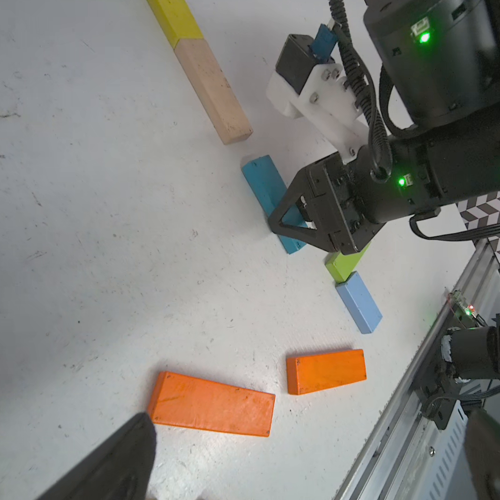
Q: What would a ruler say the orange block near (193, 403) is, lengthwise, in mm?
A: 91 mm.
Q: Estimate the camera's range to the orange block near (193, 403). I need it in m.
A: Approximately 0.211 m.
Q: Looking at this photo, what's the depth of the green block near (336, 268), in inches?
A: It's 13.2 in away.
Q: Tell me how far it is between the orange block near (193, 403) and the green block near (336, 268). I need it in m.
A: Roughly 0.184 m in a straight line.
